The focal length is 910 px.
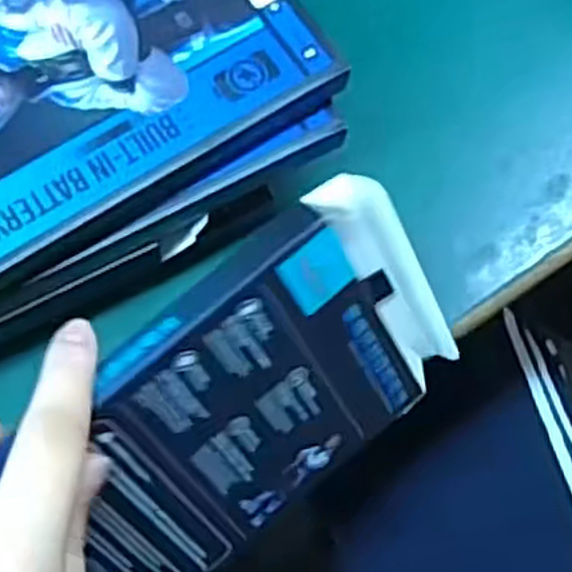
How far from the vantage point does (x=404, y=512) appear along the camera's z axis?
505 mm

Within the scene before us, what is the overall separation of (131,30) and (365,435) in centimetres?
16.7

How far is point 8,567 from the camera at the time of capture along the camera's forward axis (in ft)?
0.75

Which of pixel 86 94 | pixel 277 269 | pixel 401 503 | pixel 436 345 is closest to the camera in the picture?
pixel 277 269

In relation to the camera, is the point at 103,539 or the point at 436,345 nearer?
the point at 103,539

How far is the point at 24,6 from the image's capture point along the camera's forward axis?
1.043ft

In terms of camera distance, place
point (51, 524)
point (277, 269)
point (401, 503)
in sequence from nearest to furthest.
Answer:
point (51, 524)
point (277, 269)
point (401, 503)

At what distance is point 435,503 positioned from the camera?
50.1cm

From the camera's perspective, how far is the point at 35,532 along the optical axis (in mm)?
234

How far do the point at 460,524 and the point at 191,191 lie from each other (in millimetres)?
264

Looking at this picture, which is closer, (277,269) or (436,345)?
(277,269)

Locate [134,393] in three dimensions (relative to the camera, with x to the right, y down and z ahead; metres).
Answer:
(-0.046, 0.032, 0.274)

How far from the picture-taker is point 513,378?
0.54 m

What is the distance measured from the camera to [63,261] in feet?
1.01

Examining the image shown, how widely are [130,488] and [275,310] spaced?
0.07 m

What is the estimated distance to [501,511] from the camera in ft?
1.60

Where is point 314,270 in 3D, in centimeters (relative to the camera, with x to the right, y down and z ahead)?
(0.9, -0.5, 28.6)

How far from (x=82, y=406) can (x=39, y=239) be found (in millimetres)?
65

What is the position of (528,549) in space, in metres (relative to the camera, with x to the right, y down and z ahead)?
(0.125, 0.137, 0.476)

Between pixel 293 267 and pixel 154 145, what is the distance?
66 millimetres

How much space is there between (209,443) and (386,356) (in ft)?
0.23

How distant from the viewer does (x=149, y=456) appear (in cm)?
28.7
